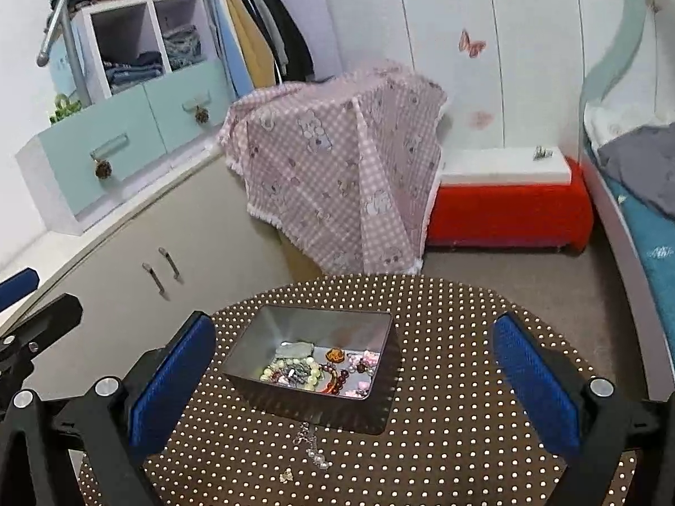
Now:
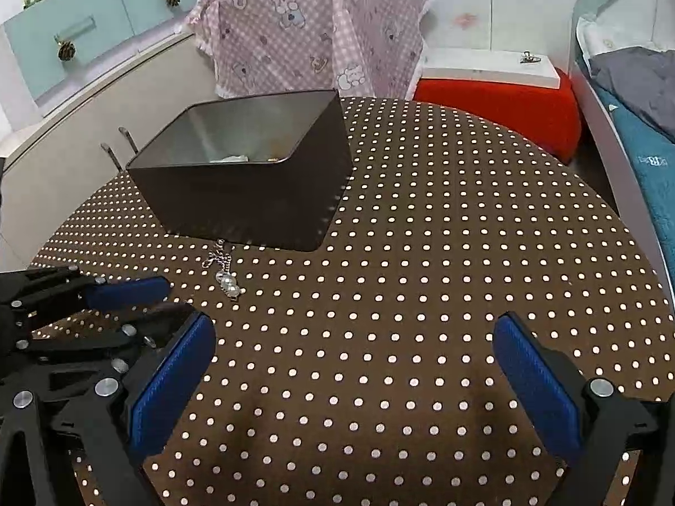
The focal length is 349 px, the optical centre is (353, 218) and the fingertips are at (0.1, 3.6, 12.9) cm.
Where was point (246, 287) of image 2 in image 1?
[332, 461]
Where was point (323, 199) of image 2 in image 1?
[382, 393]
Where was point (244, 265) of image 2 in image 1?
[327, 444]
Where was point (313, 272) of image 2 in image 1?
[382, 451]
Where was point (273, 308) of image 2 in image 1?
[355, 476]
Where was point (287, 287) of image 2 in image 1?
[365, 462]
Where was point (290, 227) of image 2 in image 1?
[359, 417]
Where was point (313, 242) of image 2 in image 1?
[378, 428]
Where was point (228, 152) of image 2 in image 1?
[295, 338]
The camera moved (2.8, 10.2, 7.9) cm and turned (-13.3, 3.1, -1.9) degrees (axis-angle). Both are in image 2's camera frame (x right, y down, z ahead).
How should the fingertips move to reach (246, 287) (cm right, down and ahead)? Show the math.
Same point in image 1: (332, 461)
Lens distortion: too large to triangulate
Depth ≈ 20.3 cm
Right of the camera ≈ -6.5 cm
Down from the camera ≈ 4.3 cm
Offset = (right, down, depth) - fingertips = (-6.5, 4.3, 20.3) - (0.1, 3.6, 12.9) = (-6.6, 0.7, 7.4) cm
Between the fingers? no
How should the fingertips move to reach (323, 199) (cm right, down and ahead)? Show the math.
Same point in image 1: (382, 393)
Lens distortion: too large to triangulate
Depth ≈ 21.9 cm
Right of the camera = (x - centre x) × depth / focal length = (323 - 353) × 21.9 / 349 = -1.9 cm
Down from the camera = (y - centre y) × depth / focal length = (199 - 218) × 21.9 / 349 = -1.2 cm
Offset = (right, down, depth) - fingertips = (-1.9, -1.2, 21.9) - (0.1, 3.6, 12.9) = (-2.0, -4.8, 9.0) cm
Between the fingers? no
